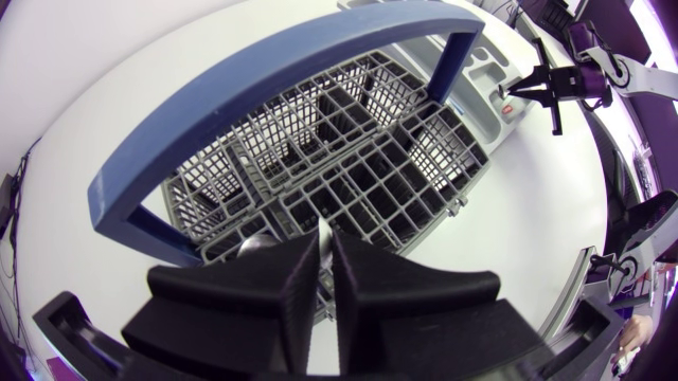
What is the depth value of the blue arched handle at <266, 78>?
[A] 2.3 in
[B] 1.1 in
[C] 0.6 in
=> A
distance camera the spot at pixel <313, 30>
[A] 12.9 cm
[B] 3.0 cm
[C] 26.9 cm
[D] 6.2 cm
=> D
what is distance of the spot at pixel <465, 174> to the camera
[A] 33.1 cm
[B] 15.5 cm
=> B
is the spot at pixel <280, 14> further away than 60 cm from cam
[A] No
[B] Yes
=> A
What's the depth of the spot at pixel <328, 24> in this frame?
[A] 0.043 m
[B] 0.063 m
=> B
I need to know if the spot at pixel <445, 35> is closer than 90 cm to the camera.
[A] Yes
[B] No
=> A
